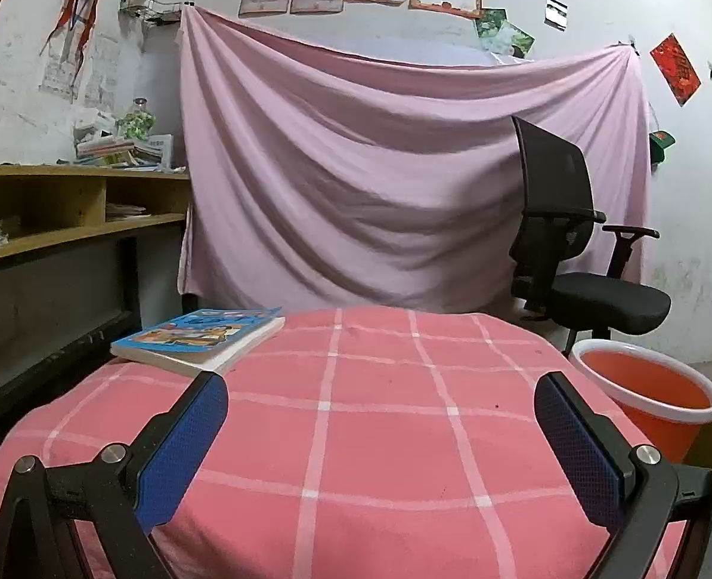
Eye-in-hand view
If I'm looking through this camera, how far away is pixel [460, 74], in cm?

106.4 cm

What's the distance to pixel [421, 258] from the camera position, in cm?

121.6 cm

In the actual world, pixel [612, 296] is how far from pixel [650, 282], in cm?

87.4 cm

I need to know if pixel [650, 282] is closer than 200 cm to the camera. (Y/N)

Y

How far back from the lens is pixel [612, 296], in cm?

77.3 cm

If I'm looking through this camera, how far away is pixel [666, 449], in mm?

302 mm

